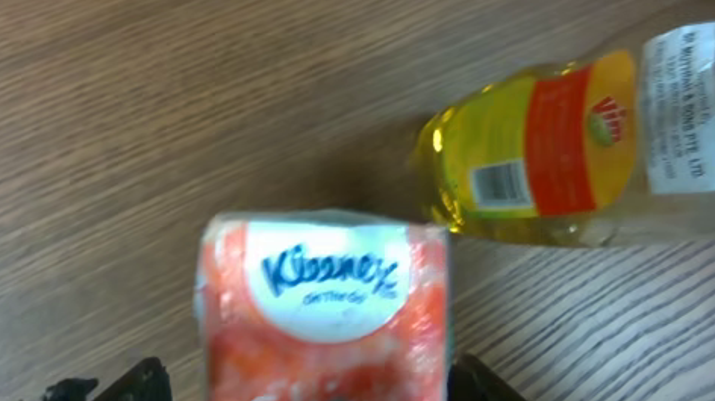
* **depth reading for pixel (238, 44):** 21.0 cm
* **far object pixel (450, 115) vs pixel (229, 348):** pixel (450, 115)
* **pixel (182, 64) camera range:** 20.2 cm
